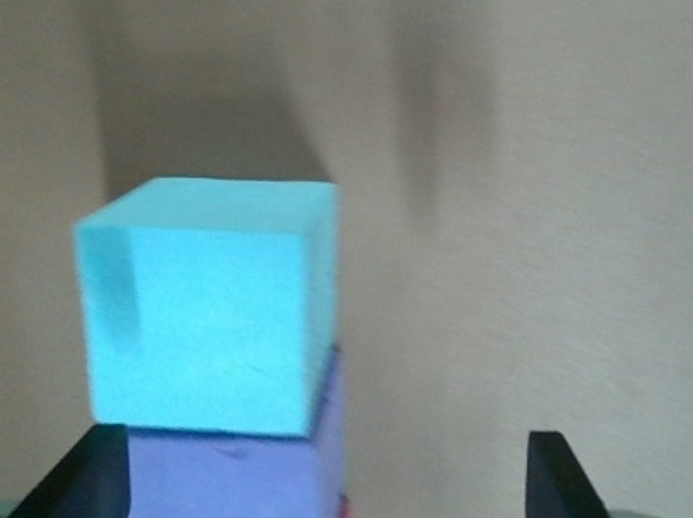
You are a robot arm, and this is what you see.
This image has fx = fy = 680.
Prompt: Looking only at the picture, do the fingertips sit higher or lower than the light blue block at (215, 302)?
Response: The fingertips are lower in the picture.

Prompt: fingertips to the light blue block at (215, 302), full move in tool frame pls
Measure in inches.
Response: 1.2 in left, 1.5 in up and 0.5 in forward from the fingertips.

